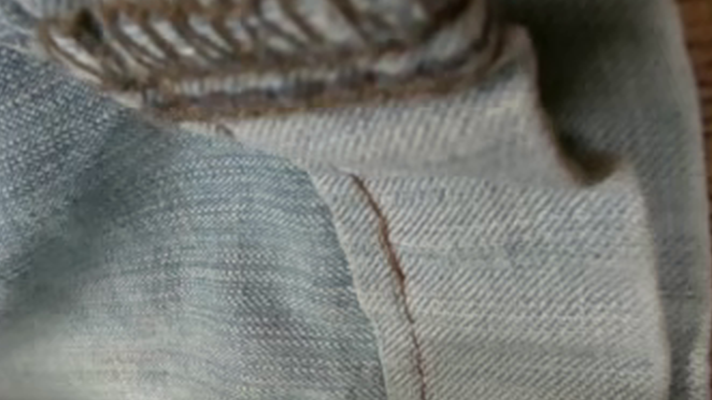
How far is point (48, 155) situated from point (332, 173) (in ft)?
0.166

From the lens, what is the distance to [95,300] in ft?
0.390

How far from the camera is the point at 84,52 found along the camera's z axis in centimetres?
8.6

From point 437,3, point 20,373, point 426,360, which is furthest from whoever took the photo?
point 20,373

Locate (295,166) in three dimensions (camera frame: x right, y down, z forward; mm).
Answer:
(-8, -4, 93)

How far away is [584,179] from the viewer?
77 mm

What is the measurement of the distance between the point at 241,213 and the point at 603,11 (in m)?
0.054

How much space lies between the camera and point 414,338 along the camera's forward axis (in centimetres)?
9.1

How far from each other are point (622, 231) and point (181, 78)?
54 mm

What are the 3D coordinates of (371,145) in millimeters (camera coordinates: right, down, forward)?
(2, -6, 80)

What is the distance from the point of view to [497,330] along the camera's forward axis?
86mm

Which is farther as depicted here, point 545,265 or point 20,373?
point 20,373

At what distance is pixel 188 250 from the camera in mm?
107

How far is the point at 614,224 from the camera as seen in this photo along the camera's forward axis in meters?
0.077

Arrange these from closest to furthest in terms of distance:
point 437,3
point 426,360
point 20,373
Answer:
point 437,3, point 426,360, point 20,373

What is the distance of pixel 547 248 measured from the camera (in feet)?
0.263

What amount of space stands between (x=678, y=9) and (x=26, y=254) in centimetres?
10.5

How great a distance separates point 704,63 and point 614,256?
0.075 ft

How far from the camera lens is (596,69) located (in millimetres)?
74

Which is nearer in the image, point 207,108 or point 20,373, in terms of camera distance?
point 207,108

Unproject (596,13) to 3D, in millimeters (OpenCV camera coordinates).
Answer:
(25, -19, 72)

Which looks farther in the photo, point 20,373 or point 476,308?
point 20,373
